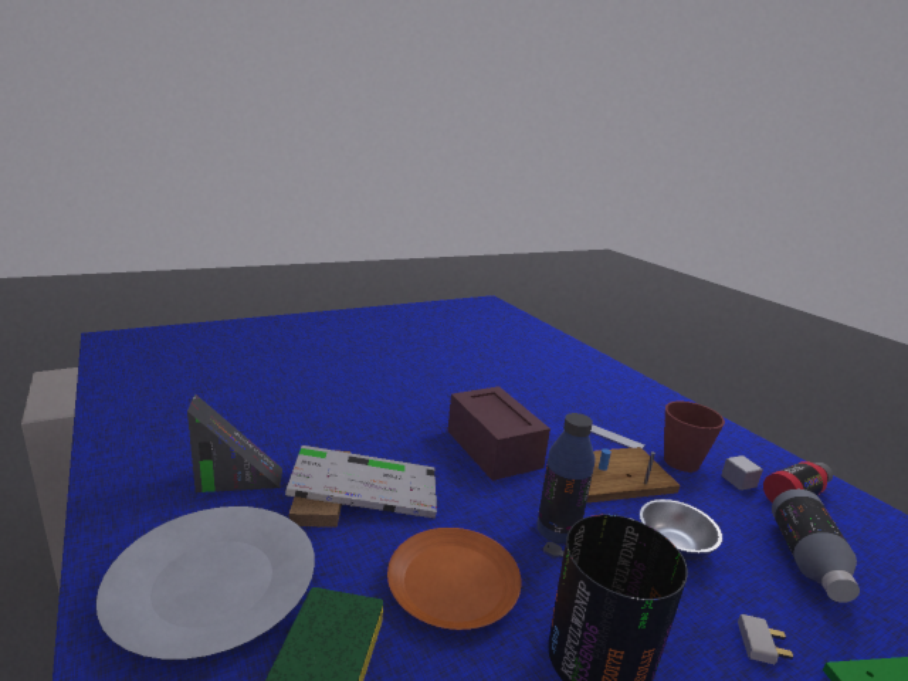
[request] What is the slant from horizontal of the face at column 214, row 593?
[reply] 0 degrees
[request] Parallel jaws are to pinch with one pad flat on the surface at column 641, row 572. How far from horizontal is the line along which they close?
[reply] 1 degree
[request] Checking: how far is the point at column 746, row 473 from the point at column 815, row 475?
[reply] 8.6 cm
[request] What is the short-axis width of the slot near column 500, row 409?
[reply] 4.2 cm
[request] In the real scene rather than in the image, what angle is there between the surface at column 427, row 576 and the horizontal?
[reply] 0 degrees
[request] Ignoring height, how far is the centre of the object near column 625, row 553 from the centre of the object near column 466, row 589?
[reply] 15.5 cm
